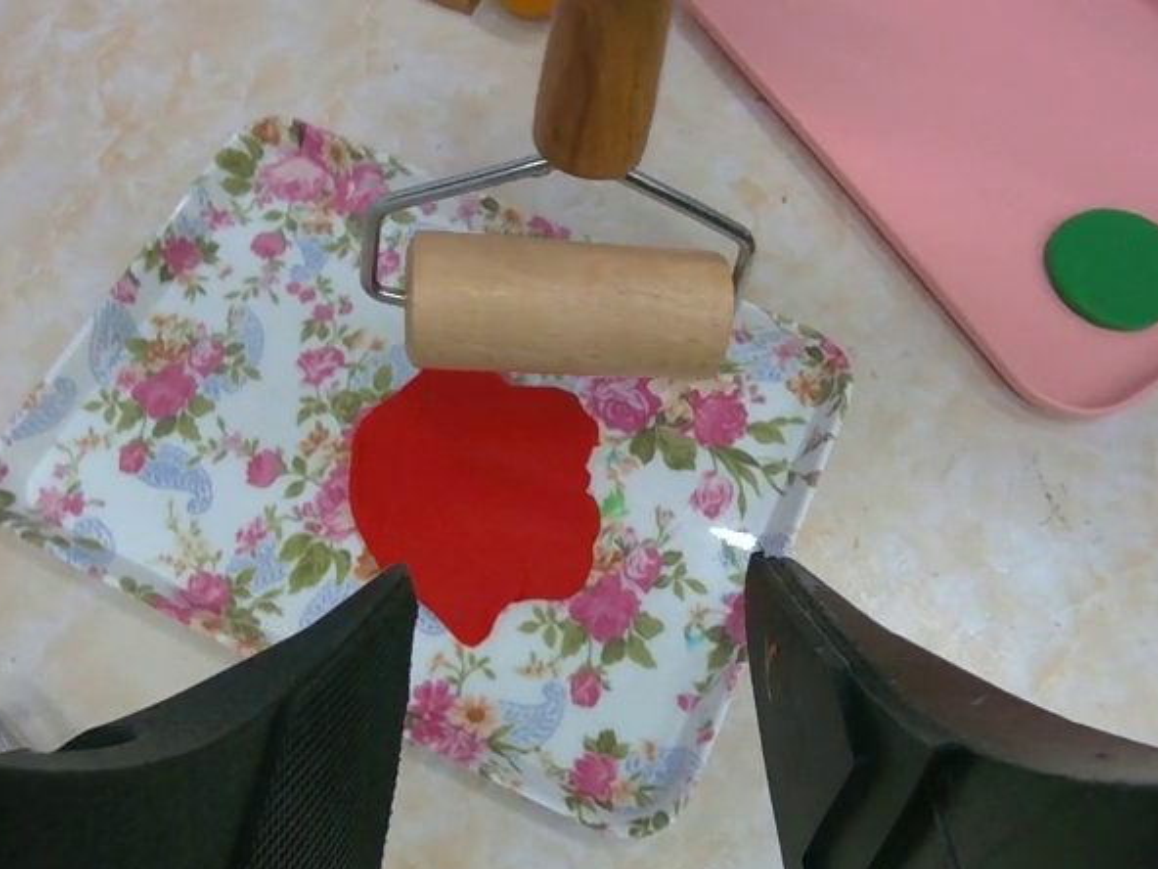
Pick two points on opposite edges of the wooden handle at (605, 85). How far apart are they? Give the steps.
Real size ≈ 2.6 cm
Edges: (543, 73), (656, 95)
Apparent size = √((656 - 543)² + (95 - 73)²) = 115 px
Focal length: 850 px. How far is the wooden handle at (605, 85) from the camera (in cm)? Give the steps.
Distance = focal length · real size / apparent size = 850 · 2.6 / 115 = 19.2 cm
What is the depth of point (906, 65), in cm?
42.0
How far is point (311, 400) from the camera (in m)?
0.350
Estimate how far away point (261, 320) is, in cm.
36.3
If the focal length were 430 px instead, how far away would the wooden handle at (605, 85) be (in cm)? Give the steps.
Distance = focal length · real size / apparent size = 430 · 2.6 / 115 = 9.7 cm
